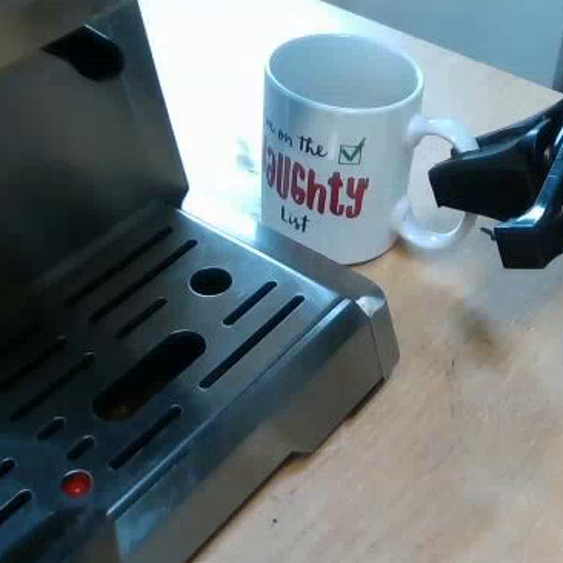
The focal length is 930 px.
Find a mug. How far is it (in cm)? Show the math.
Location: (333, 148)
Endpoints: (366, 36), (366, 262)
Size in pixels = 262 − 36 = 226 px
Real size ≈ 11.6 cm
Depth = focal length × real size / size in pixels = 930 × 11.6 / 226 = 47.7 cm
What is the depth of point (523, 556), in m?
0.393
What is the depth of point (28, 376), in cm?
37.4
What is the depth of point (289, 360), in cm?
38.5
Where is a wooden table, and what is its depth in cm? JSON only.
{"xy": [534, 471], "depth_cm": 42.4}
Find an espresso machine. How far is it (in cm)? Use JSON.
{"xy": [11, 179], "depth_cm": 36.7}
